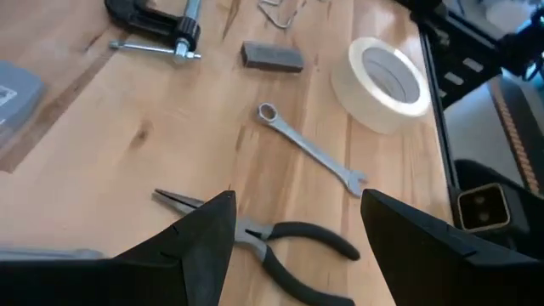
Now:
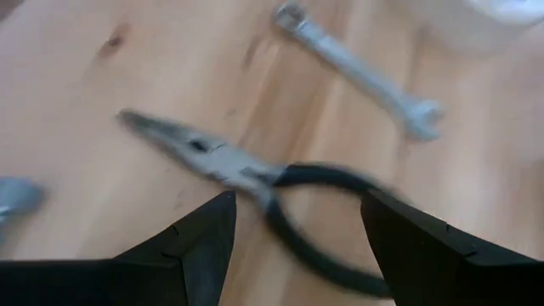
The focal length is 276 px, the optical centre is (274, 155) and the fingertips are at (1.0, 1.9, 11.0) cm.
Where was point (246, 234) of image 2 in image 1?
[248, 276]
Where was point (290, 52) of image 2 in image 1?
[267, 137]
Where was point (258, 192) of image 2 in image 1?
[256, 245]
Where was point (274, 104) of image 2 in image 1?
[259, 178]
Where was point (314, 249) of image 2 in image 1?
[295, 283]
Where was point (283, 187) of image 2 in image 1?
[271, 240]
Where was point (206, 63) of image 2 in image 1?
[209, 149]
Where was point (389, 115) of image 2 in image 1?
[335, 181]
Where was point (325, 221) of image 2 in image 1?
[300, 262]
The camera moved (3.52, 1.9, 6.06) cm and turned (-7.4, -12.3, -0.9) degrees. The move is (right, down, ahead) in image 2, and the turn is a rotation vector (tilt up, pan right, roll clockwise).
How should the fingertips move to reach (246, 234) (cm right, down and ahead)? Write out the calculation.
Match in image 1: (248, 276)
Lens distortion: small
Without the rotation = (248, 276) rotated by (7.4, 12.3, 0.9) degrees = (306, 236)
Parallax in x = 306 − 246 = 60 px
Pixels from centre = 306 − 274 = 32 px
Depth = (focal length × move right − pixels from centre × move ahead) / parallax = (276 × 3.52 − 32 × 6.06) / 60 = (971.52 − 193.92) / 60 = 777.6 / 60 = 13.0 cm
Right of the camera = (x − centre x) × depth / focal length = (246 − 274) × 13.0 / 276 = -1.3 cm
Down from the camera = (y − centre y) × depth / focal length = (234 − 155) × 13.0 / 276 = 3.7 cm
Offset = (right, down, depth) − fingertips = (-1.3, 3.7, 13.0) − (1.0, 1.9, 11.0) = (-2.3, 1.8, 2.0) cm
Between the fingers? no
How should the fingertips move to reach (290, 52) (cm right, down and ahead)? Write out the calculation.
Match in image 1: (267, 137)
Lens distortion: small
Without the rotation = (267, 137) rotated by (7.4, 12.3, 0.9) degrees = (328, 100)
Parallax in y = 100 − 52 = 48 px
Pixels from centre = 100 − 155 = -55 px
Depth = (focal length × move down − pixels from centre × move ahead) / parallax = (276 × 1.9 − (-55) × 6.06) / 48 = (524.4 − (-333.3)) / 48 = 857.7 / 48 = 17.9 cm
Right of the camera = (x − centre x) × depth / focal length = (290 − 274) × 17.9 / 276 = 1.0 cm
Down from the camera = (y − centre y) × depth / focal length = (52 − 155) × 17.9 / 276 = -6.7 cm
Offset = (right, down, depth) − fingertips = (1.0, -6.7, 17.9) − (1.0, 1.9, 11.0) = (0.0, -8.6, 6.9) cm
Between the fingers? no
